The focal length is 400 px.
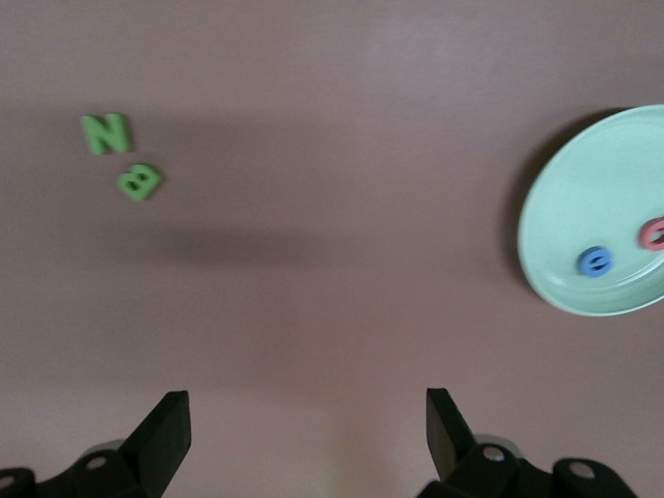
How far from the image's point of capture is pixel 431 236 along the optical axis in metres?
0.385

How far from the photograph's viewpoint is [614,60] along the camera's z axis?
0.335m

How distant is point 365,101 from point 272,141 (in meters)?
0.087

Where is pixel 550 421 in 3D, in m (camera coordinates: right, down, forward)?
(0.261, 0.207, 0.480)

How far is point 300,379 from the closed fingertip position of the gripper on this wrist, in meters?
0.290

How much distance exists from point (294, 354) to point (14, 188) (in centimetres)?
30.2

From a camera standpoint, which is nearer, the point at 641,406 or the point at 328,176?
the point at 328,176

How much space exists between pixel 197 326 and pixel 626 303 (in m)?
0.435

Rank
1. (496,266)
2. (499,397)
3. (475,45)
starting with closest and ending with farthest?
(475,45) → (496,266) → (499,397)

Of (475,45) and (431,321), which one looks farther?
(431,321)

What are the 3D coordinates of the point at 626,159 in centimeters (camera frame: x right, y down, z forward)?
(26.7, -8.4, 36.3)

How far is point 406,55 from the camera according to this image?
0.327 metres

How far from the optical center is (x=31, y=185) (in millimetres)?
351

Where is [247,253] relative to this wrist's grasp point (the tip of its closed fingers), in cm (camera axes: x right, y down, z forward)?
(-7.2, -5.7, 22.0)

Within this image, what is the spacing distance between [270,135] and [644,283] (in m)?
0.395

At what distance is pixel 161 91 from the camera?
0.328 metres

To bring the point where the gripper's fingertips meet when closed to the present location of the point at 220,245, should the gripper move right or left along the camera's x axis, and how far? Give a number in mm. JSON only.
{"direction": "left", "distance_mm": 97}

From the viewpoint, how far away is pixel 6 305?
39.3 cm

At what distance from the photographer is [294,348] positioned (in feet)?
1.395

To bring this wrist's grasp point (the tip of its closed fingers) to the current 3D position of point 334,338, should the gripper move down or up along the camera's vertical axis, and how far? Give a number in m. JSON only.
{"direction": "down", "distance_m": 0.033}

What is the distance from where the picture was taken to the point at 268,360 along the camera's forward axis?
1.411 feet

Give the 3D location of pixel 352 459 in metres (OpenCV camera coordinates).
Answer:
(0.022, 0.255, 0.489)

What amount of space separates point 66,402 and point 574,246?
56.0 cm

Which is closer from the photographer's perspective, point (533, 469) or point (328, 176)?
point (533, 469)

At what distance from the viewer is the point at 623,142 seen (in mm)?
357

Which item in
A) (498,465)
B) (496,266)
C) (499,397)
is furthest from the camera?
(499,397)

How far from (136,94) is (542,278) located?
0.402 metres
